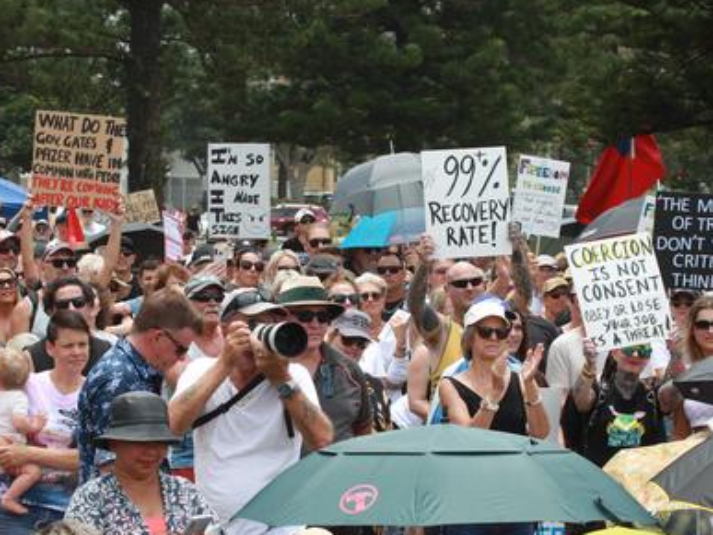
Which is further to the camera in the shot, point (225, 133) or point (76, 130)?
point (225, 133)

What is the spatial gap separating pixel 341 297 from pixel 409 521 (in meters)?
8.17

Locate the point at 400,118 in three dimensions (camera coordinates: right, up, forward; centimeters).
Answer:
(93, 312, 6752)

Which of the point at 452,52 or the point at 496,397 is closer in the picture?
the point at 496,397

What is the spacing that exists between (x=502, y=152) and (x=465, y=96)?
150 ft

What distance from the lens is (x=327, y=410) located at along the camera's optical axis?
44.8 feet

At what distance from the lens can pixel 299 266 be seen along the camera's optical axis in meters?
20.5

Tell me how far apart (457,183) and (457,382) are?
723cm

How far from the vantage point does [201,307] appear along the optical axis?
15135mm

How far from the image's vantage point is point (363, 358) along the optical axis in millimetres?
18500

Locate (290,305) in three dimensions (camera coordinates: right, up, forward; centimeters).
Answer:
(-26, -15, 1256)

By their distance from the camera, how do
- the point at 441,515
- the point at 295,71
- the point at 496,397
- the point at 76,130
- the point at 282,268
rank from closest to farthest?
the point at 441,515 → the point at 496,397 → the point at 282,268 → the point at 76,130 → the point at 295,71

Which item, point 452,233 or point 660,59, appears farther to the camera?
point 660,59

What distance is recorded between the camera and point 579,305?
16.9 metres

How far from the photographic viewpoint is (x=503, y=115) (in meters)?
67.9

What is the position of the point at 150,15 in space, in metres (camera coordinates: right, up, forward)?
(-3.41, 4.16, 52.98)

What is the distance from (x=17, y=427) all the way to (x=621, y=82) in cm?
2471

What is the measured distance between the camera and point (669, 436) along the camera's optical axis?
16690 millimetres

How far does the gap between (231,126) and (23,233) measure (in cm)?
4859

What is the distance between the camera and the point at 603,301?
1688 cm

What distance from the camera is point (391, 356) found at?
60.6 ft

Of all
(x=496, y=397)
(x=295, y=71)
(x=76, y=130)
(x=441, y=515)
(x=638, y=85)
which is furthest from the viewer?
(x=295, y=71)

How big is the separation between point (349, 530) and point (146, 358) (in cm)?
165
